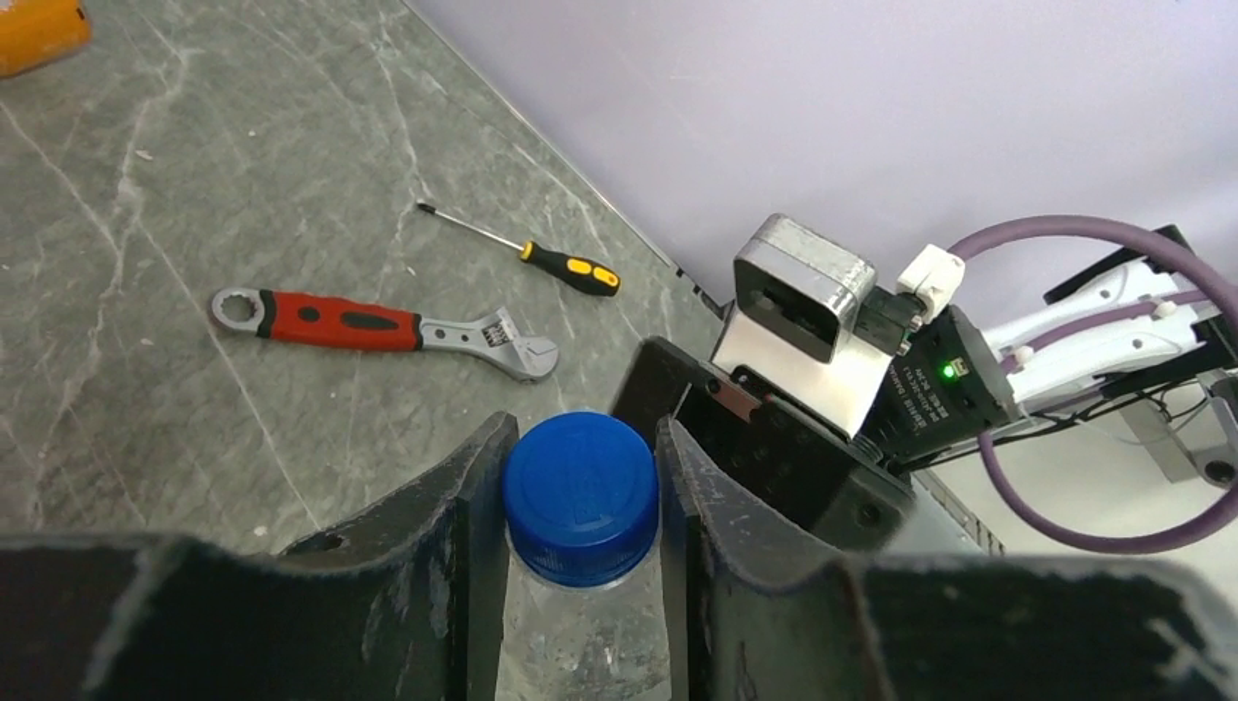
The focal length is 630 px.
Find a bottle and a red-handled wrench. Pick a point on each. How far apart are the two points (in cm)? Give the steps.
Bottle: pixel (581, 614), depth ≈ 46.0 cm
Red-handled wrench: pixel (294, 317), depth ≈ 41.6 cm
Difference in the image plane ≈ 28.5 cm
Depth difference = 46.0 - 41.6 = 4.4 cm
Total distance = √(difference in the image plane² + depth difference²) = √(28.5² + 4.4²) = 28.8 cm
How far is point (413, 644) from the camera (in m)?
0.069
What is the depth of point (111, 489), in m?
0.328
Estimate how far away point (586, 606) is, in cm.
46.5
